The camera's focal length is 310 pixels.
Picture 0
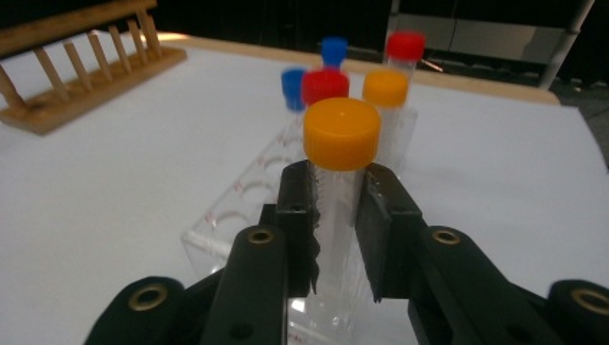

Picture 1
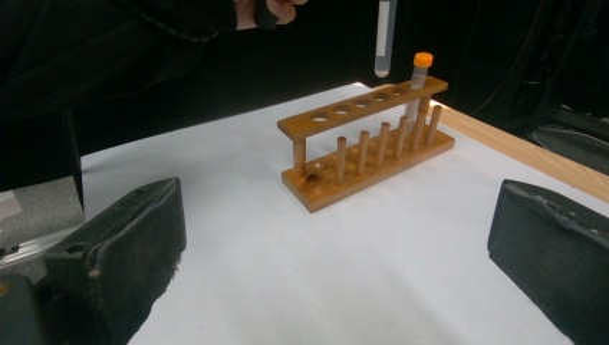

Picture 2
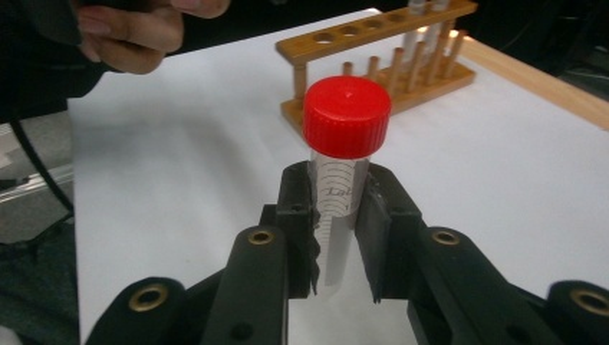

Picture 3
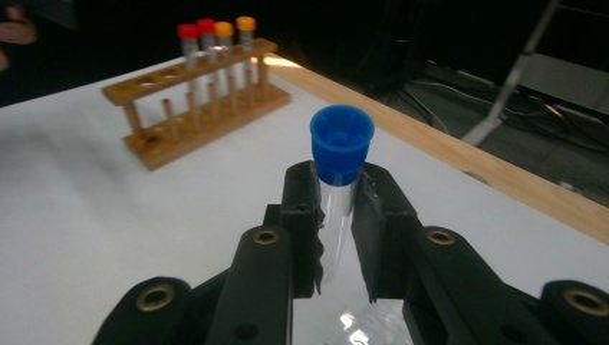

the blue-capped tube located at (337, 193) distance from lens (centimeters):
8.7
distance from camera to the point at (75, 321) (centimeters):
24.6
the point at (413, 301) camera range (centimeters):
7.5
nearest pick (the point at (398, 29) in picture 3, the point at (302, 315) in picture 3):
point at (302, 315) in picture 3
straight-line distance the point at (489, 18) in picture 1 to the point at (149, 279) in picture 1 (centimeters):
149.5
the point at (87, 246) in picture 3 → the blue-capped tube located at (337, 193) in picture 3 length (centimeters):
30.6
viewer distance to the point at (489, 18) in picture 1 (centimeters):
119.9
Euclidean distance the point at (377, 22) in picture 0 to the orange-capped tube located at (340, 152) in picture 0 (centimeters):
226.2
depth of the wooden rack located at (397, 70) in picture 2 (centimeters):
31.5
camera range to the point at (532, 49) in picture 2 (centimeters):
129.7
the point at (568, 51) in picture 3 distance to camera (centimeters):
149.3
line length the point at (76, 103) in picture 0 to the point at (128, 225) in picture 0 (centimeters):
20.7
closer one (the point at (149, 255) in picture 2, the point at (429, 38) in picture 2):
point at (149, 255) in picture 2
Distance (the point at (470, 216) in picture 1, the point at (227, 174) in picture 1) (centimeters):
28.8
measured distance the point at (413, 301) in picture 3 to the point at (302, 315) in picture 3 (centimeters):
20.3
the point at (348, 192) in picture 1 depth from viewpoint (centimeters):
35.7
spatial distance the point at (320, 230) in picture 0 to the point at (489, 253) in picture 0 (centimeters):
18.3
